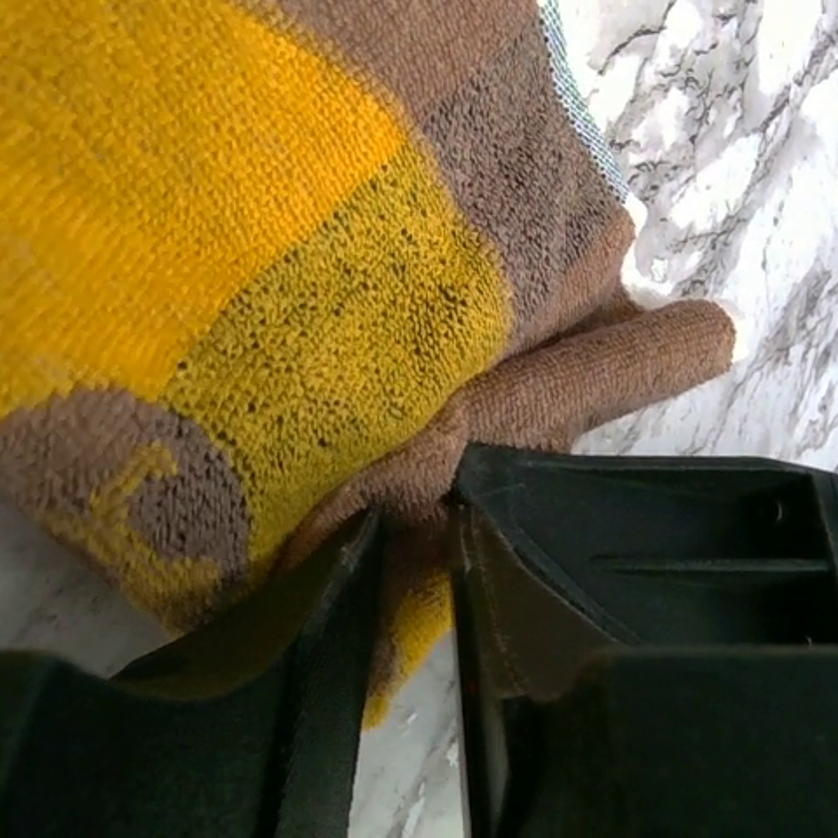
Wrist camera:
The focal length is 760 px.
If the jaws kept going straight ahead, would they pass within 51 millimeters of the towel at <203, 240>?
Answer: No
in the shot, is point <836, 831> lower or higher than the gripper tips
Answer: In the shot, point <836, 831> appears lower than the gripper tips.
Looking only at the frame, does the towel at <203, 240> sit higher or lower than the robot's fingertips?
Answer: In the frame, the towel at <203, 240> appears higher than the robot's fingertips.
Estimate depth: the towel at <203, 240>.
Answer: 100 millimeters from the camera.
